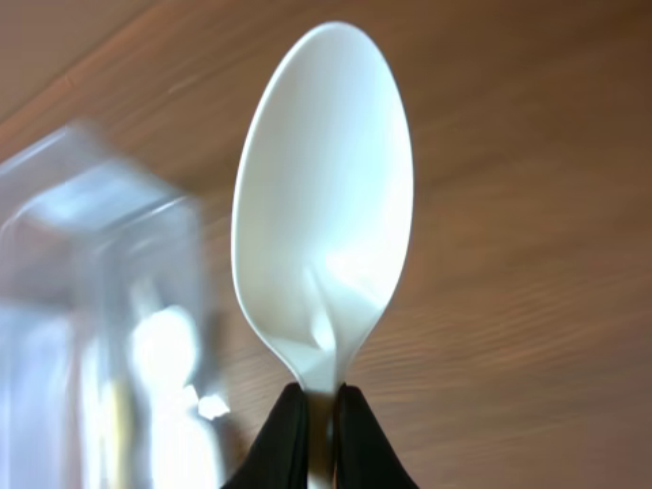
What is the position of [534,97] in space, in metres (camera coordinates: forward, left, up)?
(0.241, -0.114, 0.081)

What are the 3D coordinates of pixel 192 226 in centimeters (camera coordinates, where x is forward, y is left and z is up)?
(32.0, 9.7, 1.3)

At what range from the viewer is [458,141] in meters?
0.25

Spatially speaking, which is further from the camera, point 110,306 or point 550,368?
point 110,306

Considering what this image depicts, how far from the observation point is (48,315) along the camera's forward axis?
364 millimetres

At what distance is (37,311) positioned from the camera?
0.37m

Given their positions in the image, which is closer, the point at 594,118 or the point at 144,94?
the point at 594,118

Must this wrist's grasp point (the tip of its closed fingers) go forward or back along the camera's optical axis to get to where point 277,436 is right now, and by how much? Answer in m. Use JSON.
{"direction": "back", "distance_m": 0.027}

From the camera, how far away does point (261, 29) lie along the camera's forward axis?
1.101 ft

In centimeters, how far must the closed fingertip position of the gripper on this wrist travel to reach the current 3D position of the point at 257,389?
18.9

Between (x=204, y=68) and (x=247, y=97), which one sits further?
(x=204, y=68)

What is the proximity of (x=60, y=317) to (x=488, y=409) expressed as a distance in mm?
331

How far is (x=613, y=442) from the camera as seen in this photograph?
195 millimetres

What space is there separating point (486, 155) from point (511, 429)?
142 millimetres

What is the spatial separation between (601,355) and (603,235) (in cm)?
5.7

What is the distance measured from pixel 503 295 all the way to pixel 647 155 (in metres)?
0.10

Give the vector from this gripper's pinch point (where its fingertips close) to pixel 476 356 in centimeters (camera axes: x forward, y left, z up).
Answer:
(13.0, -7.8, -2.3)

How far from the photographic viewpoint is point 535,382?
0.694 feet

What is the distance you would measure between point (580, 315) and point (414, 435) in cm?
10.1

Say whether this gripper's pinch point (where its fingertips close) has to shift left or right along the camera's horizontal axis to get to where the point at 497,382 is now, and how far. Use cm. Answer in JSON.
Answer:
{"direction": "right", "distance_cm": 8.6}

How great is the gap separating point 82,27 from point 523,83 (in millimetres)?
388

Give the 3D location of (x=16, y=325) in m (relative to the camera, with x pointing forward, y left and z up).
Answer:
(0.380, 0.270, -0.071)

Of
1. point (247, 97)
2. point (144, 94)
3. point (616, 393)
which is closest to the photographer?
point (616, 393)

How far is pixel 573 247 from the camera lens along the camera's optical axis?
21.7 cm

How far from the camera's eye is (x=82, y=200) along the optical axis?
37.8cm

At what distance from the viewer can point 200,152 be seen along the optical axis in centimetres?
33.5

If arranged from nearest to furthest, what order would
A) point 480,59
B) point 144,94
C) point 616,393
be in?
point 616,393, point 480,59, point 144,94
